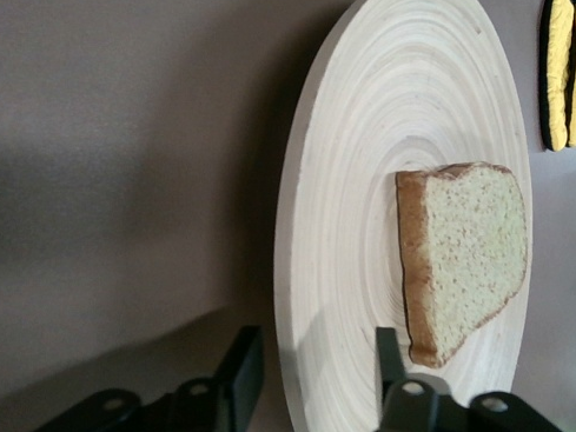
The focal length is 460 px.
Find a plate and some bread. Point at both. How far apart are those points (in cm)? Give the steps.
Plate: at (391, 85), depth ≈ 24.7 cm
Bread: at (467, 257), depth ≈ 30.3 cm
Gap across the image ≈ 11.5 cm
Depth gap = 30.3 - 24.7 = 5.6 cm
Straight-line distance = √(gap across the image² + depth gap²) = √(11.5² + 5.6²) = 12.8 cm
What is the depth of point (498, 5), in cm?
46.7
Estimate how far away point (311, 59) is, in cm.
22.9
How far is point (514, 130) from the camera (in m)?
0.37
